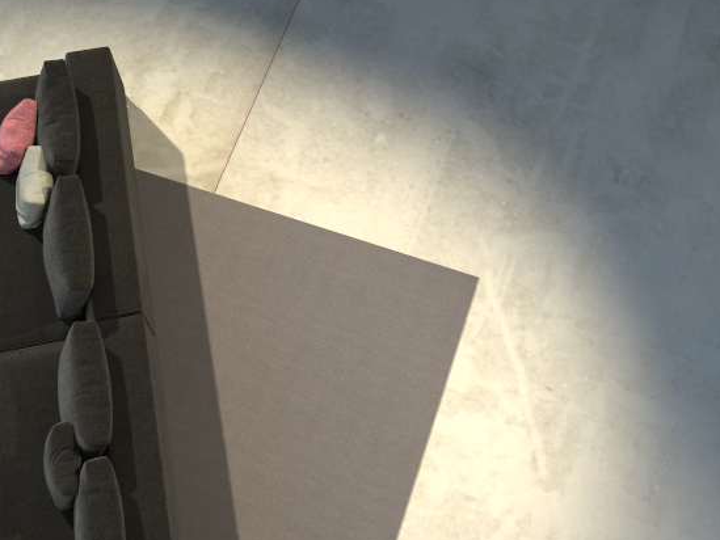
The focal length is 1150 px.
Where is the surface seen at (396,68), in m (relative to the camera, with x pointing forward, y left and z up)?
(6.86, -0.22, 1.21)

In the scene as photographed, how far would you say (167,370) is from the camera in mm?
6234

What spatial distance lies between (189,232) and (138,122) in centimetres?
77

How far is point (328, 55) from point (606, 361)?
8.01 feet

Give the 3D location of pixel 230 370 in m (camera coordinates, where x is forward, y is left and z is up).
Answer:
(6.23, 0.68, -0.52)

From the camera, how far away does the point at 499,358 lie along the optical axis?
6261 mm

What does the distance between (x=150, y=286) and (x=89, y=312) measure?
1.96 ft

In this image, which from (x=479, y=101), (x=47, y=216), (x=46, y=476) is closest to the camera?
(x=46, y=476)

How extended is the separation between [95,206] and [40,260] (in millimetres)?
397

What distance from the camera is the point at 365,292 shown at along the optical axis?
638cm

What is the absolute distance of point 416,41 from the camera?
22.7 feet

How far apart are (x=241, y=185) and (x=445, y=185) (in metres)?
1.16

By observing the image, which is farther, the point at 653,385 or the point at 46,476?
the point at 653,385

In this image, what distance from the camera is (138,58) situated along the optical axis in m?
6.88

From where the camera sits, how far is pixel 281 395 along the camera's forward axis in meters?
6.19

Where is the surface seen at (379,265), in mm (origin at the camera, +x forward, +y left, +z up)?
(6429, -112, 29)

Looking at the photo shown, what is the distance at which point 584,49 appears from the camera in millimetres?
6915

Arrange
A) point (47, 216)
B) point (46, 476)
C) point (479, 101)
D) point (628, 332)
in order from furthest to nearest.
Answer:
point (479, 101), point (628, 332), point (47, 216), point (46, 476)

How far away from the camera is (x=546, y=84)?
683 centimetres

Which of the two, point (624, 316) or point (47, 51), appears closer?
point (624, 316)

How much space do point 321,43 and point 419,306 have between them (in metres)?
1.76

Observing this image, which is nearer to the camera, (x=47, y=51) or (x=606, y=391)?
(x=606, y=391)

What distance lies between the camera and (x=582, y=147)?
21.9ft
